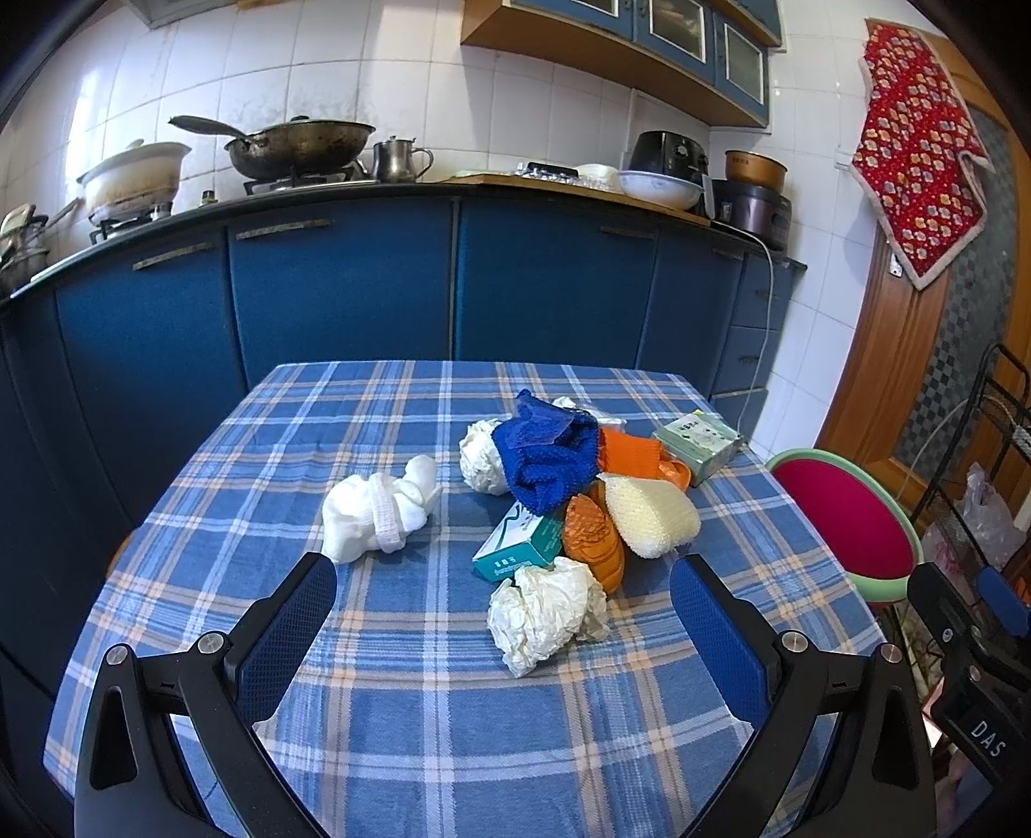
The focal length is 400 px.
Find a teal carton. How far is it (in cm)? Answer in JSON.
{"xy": [516, 545], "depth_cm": 19.5}
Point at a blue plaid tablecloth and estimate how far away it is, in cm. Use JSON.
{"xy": [400, 645], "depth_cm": 18.1}
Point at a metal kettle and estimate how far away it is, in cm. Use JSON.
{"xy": [397, 158], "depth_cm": 77.4}
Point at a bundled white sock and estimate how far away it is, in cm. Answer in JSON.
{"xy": [381, 510], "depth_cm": 22.1}
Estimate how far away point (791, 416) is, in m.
1.218
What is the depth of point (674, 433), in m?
0.328
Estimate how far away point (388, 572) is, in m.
0.223
